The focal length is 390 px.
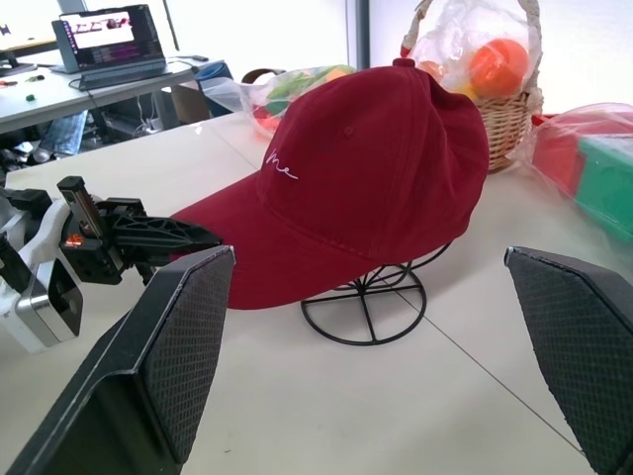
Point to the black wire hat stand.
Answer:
(365, 315)

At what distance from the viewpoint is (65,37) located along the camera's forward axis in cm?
151.6

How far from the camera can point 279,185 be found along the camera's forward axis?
0.942 ft

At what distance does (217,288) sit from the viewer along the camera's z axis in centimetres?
9.0

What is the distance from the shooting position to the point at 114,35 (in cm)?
156.6

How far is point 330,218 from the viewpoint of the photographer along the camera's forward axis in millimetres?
278

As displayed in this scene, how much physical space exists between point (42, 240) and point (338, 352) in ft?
0.803

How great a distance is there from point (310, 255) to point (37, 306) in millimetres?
167

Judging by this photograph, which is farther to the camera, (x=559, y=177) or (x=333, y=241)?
(x=559, y=177)

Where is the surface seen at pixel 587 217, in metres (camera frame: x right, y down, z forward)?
(0.347, -0.025, 0.488)

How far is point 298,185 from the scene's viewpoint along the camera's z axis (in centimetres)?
28.2

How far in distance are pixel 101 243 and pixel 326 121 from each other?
0.575 feet

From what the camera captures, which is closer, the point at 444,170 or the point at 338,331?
the point at 444,170

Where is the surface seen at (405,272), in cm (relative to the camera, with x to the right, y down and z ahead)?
(10.1, 3.9, 42.6)

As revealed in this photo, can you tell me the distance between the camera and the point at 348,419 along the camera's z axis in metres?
0.298

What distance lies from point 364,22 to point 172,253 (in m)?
1.256

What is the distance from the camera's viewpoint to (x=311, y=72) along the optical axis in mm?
722

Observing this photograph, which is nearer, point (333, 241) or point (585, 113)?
point (333, 241)
